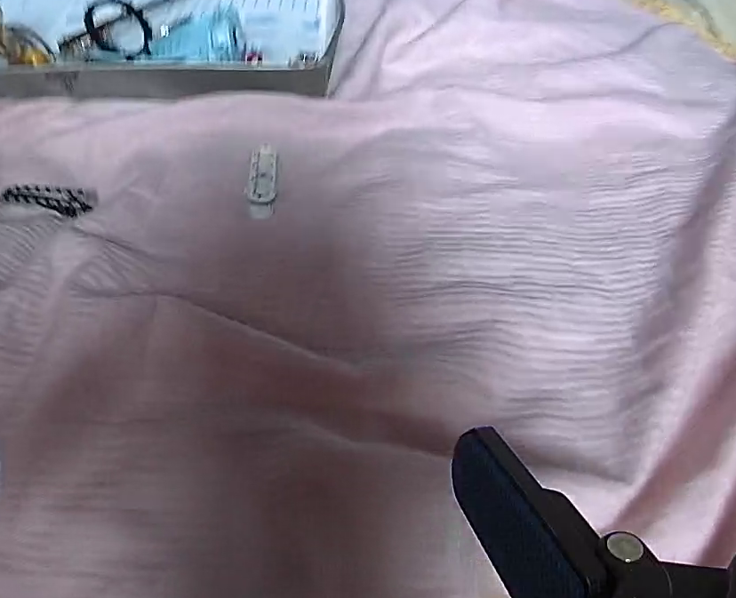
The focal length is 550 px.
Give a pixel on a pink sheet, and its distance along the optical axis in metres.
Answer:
[323, 278], 0.225 metres

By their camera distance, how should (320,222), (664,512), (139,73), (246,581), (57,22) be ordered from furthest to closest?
(57,22)
(139,73)
(320,222)
(664,512)
(246,581)

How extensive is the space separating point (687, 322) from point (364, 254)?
0.15 metres

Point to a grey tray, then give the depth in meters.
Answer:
[100,91], 0.288 meters

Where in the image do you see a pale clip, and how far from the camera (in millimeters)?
(262, 182), 260 millimeters

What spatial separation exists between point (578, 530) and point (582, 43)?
1.322 feet

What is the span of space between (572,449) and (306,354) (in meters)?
0.11

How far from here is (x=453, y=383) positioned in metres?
0.20

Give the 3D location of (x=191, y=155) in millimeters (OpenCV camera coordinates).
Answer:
(-90, -76, 268)

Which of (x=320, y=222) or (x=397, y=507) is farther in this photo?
(x=320, y=222)

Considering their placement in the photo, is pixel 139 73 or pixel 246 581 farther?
pixel 139 73

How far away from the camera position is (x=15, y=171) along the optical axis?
247mm

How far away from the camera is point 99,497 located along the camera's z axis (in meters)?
0.15

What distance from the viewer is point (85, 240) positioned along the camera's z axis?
8.33 inches

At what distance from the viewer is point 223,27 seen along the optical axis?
28.4 cm

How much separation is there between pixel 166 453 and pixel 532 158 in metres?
0.24

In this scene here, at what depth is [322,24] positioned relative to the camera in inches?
14.55

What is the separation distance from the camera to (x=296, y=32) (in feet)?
1.18

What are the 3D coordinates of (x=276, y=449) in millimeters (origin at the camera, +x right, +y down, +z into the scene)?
(-28, 49, 171)

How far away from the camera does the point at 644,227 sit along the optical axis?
0.27 m

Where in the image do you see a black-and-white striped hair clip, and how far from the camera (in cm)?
[49, 198], 23.6 cm
